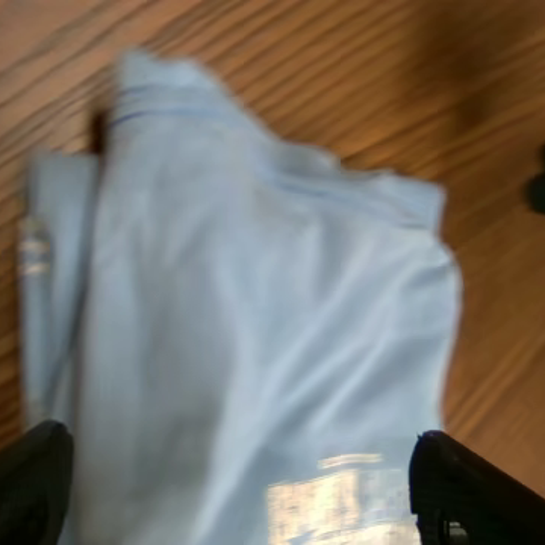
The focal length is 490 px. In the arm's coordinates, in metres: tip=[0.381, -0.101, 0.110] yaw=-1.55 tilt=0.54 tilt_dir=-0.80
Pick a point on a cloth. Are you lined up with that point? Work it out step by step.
Cloth: pixel (241, 274)
Where the gripper would land: (135, 335)
Error right in the picture ≈ 0.042 m
Error up in the picture ≈ 0.023 m
Picture right, in the arm's axes = (cos(yaw), sin(yaw)) = (cos(-1.55), sin(-1.55)) = (0.021, -1.000)
Picture up, in the arm's axes = (-sin(yaw), cos(yaw)) = (1.000, 0.021)
Move = error right × picture right + error up × picture up = 0.042 × (0.021, -1.000) + 0.023 × (1.000, 0.021) = (0.024, -0.042) m
Goal = tip + move = (0.381, -0.101) + (0.024, -0.042) = (0.405, -0.143) m
Length of the move = √(0.024² + (-0.042)²) = 0.048 m
Lined up (within 0.02 m)? 0.048 ≥ 0.02, so no
